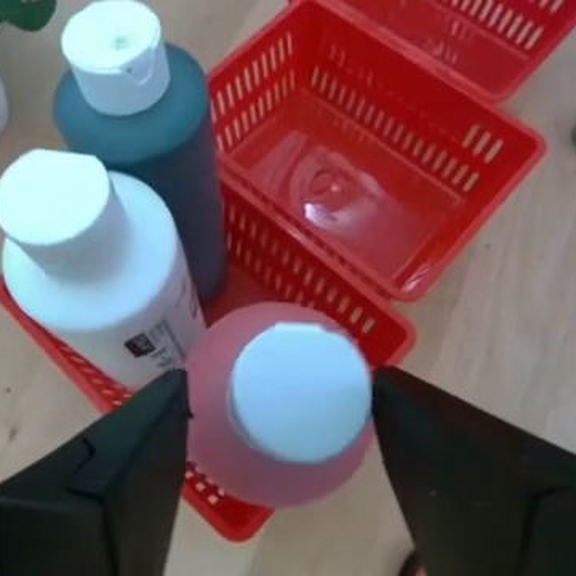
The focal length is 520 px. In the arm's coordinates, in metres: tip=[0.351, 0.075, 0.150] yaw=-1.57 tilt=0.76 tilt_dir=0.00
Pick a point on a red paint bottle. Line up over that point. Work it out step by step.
Red paint bottle: pixel (282, 418)
Where the gripper would land: (276, 383)
Offset right in the picture ≈ 0.001 m
Offset up in the picture ≈ -0.009 m
Picture right, in the arm's axes = (cos(yaw), sin(yaw)) = (cos(-1.57), sin(-1.57)) = (0.001, -1.000)
Picture up, in the arm's axes = (-sin(yaw), cos(yaw)) = (1.000, 0.001)
Move = offset right × picture right + offset up × picture up = 0.001 × (0.001, -1.000) + (-0.009) × (1.000, 0.001) = (-0.009, -0.001) m
Target = tip + move = (0.351, 0.075) + (-0.009, -0.001) = (0.342, 0.074) m
Distance to move = √((-0.009)² + (-0.001)²) = 0.009 m
Lined up to begin with (within 0.02 m)? 0.009 < 0.02, so yes
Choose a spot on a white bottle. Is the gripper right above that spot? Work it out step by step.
White bottle: pixel (100, 263)
Where the gripper would land: (276, 383)
Offset right in the picture ≈ -0.042 m
Offset up in the picture ≈ 0.032 m
Picture right, in the arm's axes = (cos(yaw), sin(yaw)) = (cos(-1.57), sin(-1.57)) = (0.001, -1.000)
Picture up, in the arm's axes = (-sin(yaw), cos(yaw)) = (1.000, 0.001)
Move = offset right × picture right + offset up × picture up = -0.042 × (0.001, -1.000) + 0.032 × (1.000, 0.001) = (0.032, 0.042) m
Target = tip + move = (0.351, 0.075) + (0.032, 0.042) = (0.383, 0.117) m
Distance to move = √(0.032² + 0.042²) = 0.053 m
Lined up (within 0.02 m)? 0.053 ≥ 0.02, so no
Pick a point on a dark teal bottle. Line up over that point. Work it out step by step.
Dark teal bottle: pixel (144, 119)
Where the gripper would land: (276, 383)
Offset right in the picture ≈ -0.034 m
Offset up in the picture ≈ 0.082 m
Picture right, in the arm's axes = (cos(yaw), sin(yaw)) = (cos(-1.57), sin(-1.57)) = (0.001, -1.000)
Picture up, in the arm's axes = (-sin(yaw), cos(yaw)) = (1.000, 0.001)
Move = offset right × picture right + offset up × picture up = -0.034 × (0.001, -1.000) + 0.082 × (1.000, 0.001) = (0.082, 0.034) m
Target = tip + move = (0.351, 0.075) + (0.082, 0.034) = (0.433, 0.109) m
Distance to move = √(0.082² + 0.034²) = 0.089 m
Lined up to begin with (within 0.02 m)? 0.089 ≥ 0.02, so no
